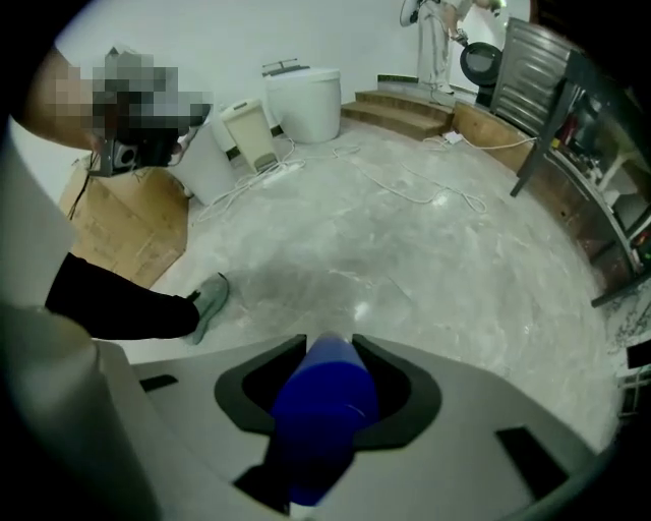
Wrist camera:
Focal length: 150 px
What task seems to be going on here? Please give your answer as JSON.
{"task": "holding a blue cylindrical object in the gripper"}
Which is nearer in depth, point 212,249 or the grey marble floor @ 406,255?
The grey marble floor @ 406,255.
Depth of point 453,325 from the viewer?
Roughly 332 mm.
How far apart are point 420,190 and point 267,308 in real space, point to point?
Roughly 746 mm.
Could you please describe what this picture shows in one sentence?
A wide-angle view from a gripper holding a blue cylindrical object above a room with a shiny grey floor, with a person at the left and bins, cables and furniture around the edges.
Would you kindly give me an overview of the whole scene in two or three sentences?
The view looks out over a glossy, marble-patterned grey floor with white cables running across it. White and beige bins stand by a pale wall, with wooden steps at the back and a dark-framed piece of furniture on the right. A person's leg in dark trousers and a shoe can be seen on the left, and the gripper in the foreground holds something blue.
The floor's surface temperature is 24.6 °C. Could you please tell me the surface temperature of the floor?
It is 24.6 °C.
